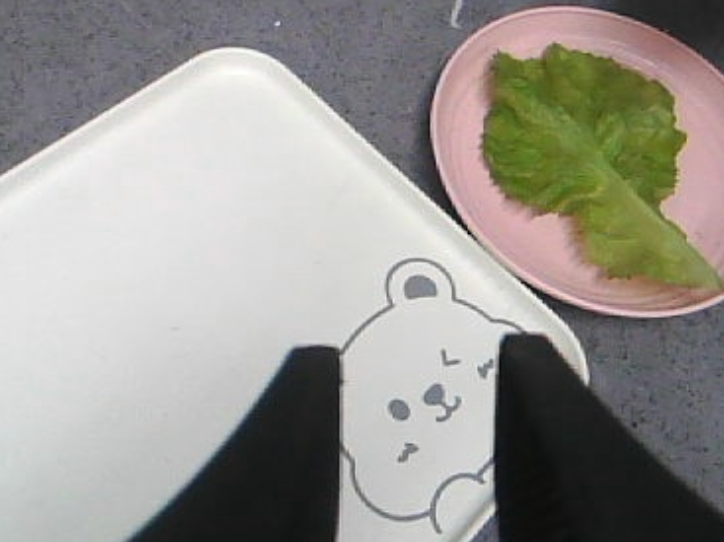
> Report the depth value at the spot at pixel x=66, y=399. (in inches) Just the number.
16.7
> Figure out whether the spot at pixel x=612, y=182 or the spot at pixel x=281, y=481 is nearer the camera.
spot at pixel x=281, y=481
> Please tell me the depth of the spot at pixel x=166, y=259 as seen from the camera. (in inches) Just the number.
18.1
> the depth at the spot at pixel x=87, y=127 in inches? Just the number.
18.6
> Give me the range from the camera to the spot at pixel x=383, y=286. (in inches) Just the number.
18.6
> Less than 50 inches between the lens and the spot at pixel x=653, y=304? Reply YES or NO.
YES
